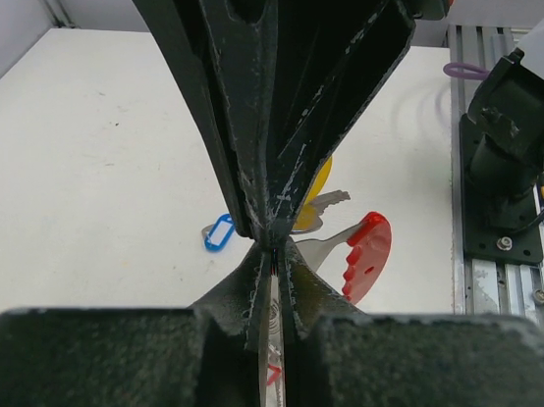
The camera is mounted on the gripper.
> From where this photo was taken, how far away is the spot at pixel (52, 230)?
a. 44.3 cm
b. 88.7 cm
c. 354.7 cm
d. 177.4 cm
a
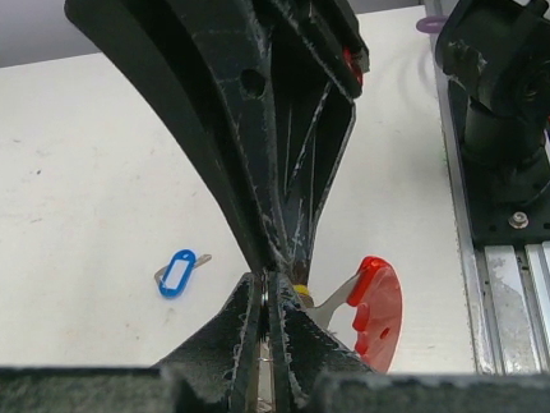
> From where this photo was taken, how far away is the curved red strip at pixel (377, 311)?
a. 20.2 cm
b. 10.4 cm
a
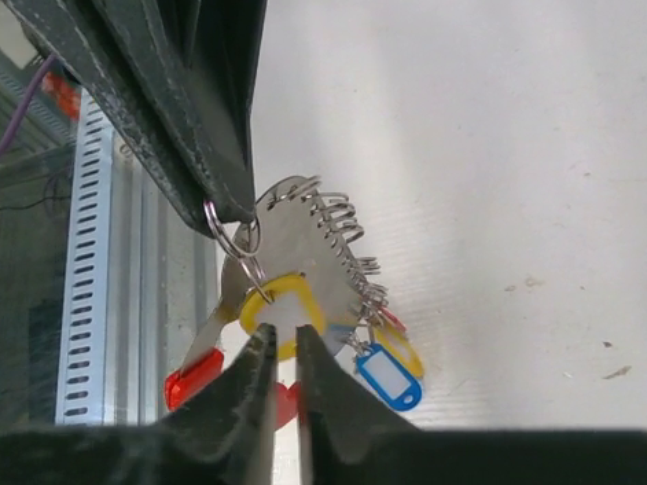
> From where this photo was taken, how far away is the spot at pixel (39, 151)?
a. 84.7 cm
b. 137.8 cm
a
